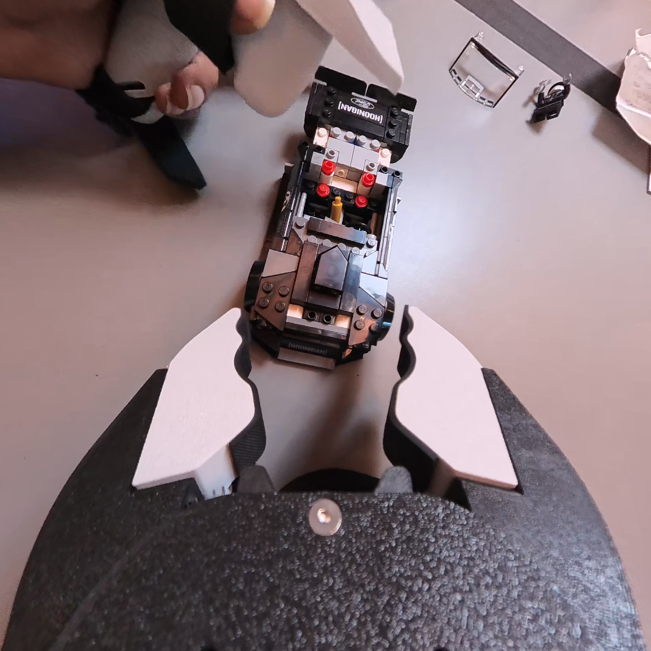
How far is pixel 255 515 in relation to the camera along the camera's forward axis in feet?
0.163

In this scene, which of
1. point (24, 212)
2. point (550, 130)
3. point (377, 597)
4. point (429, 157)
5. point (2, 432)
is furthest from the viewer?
point (550, 130)

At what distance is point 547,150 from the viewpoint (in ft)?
0.734

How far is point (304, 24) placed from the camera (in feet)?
0.348

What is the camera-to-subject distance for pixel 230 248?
0.163 meters

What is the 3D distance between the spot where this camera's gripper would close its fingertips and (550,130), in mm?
259

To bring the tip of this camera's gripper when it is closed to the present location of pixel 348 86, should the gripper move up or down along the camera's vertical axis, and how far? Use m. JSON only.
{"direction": "up", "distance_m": 0.137}

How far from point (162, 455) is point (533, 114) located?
0.335 metres

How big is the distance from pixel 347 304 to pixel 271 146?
127 millimetres

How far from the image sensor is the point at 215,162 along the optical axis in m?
0.171

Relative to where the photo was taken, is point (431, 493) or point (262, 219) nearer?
point (431, 493)

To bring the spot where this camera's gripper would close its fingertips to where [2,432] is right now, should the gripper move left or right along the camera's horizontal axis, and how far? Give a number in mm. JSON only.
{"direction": "left", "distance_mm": 149}

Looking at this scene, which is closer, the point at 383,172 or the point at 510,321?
the point at 383,172

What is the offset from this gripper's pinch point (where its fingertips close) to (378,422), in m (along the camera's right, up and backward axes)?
(0.031, -0.064, -0.013)

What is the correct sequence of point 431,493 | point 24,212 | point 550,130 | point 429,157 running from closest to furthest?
point 431,493 < point 24,212 < point 429,157 < point 550,130

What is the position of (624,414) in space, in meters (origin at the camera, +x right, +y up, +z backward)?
(0.204, -0.061, -0.187)

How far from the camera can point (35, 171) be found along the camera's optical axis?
152 millimetres

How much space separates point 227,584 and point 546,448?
0.072m

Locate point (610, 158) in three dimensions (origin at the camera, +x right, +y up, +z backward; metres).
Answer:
(0.245, 0.143, -0.235)

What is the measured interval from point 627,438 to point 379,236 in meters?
0.215

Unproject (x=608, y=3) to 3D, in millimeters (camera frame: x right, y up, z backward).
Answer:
(289, 329, -279)

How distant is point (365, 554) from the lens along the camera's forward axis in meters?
0.045

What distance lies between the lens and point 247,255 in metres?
0.164

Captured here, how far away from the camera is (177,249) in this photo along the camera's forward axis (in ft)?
0.515

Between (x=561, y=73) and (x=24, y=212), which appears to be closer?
(x=24, y=212)

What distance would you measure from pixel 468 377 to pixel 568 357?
0.160 metres

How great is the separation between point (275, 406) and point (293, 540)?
0.105 meters
